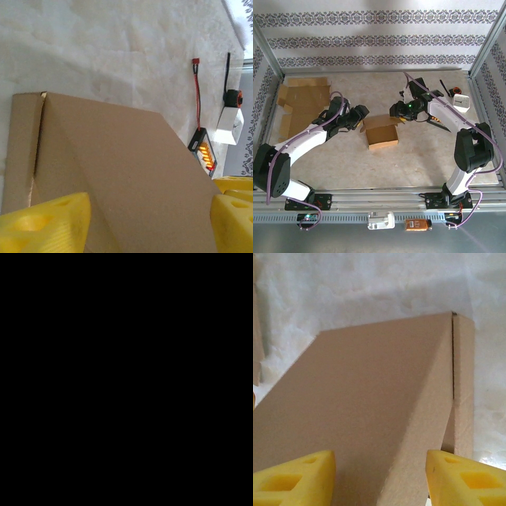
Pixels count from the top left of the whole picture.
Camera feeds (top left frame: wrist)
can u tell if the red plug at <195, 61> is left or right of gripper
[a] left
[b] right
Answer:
b
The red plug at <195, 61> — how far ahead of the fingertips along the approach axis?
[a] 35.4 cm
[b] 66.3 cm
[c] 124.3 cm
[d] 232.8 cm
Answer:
a
